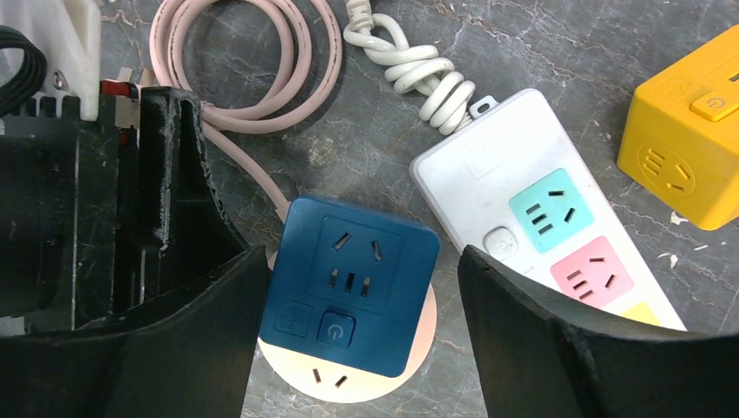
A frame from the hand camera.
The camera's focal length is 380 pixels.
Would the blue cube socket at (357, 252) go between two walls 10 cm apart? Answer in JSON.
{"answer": true}
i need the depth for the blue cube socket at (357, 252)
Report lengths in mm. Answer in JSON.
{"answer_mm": 142}
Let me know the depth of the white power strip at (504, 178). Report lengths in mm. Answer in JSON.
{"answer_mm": 195}
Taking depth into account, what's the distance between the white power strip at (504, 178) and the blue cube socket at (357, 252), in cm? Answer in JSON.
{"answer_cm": 9.7}
